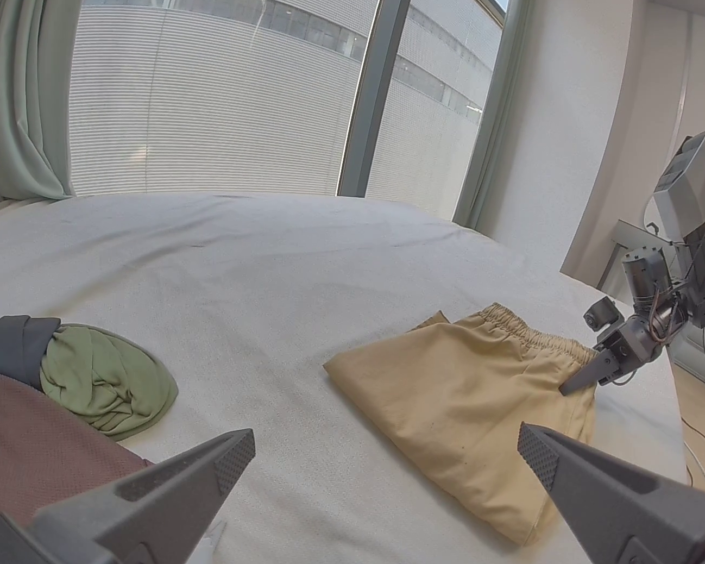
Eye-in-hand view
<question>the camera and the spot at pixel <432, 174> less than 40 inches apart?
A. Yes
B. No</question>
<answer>B</answer>
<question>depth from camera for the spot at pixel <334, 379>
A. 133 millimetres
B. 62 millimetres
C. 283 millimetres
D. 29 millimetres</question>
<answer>C</answer>
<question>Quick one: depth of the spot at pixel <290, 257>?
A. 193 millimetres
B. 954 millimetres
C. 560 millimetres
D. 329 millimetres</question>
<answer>C</answer>
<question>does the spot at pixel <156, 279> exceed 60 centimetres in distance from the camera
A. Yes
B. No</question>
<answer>B</answer>
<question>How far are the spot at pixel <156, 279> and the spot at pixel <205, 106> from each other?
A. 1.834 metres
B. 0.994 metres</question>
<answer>B</answer>
